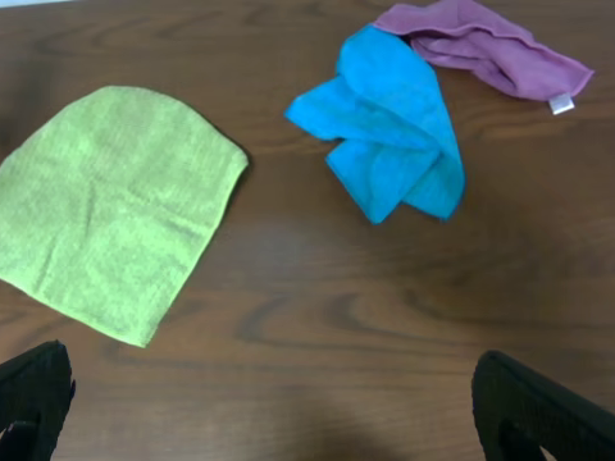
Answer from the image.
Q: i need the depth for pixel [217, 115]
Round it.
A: 21 inches
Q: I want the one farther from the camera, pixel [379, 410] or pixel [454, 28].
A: pixel [454, 28]
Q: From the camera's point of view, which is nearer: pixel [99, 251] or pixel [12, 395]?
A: pixel [12, 395]
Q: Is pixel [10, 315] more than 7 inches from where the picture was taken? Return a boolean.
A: true
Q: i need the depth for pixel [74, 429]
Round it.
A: 15 inches
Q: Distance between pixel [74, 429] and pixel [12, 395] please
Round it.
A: 15 inches
